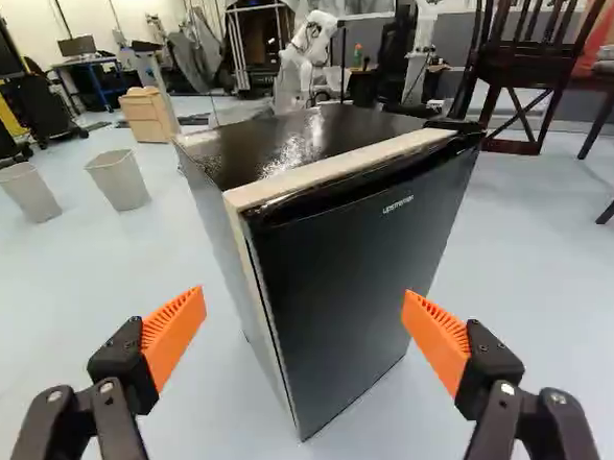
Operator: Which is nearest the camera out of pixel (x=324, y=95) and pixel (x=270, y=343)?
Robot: Pixel (x=270, y=343).
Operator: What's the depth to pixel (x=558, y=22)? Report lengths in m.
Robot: 1.61 metres.
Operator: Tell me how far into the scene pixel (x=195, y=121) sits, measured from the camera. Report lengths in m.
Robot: 4.42 metres.
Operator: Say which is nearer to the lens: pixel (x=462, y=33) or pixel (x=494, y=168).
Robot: Pixel (x=494, y=168).
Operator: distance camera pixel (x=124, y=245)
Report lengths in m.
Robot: 1.56 metres.
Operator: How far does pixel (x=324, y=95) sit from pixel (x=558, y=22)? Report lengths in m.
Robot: 1.75 metres.
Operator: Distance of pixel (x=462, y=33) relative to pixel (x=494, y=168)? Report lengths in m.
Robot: 1.63 metres.
